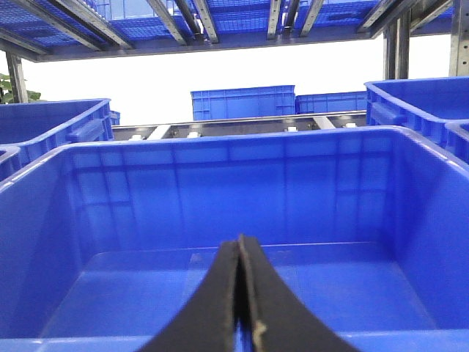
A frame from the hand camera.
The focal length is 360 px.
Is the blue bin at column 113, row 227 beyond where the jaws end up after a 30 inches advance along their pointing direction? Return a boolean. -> false
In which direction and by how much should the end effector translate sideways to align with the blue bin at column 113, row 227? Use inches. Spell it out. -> left seven inches
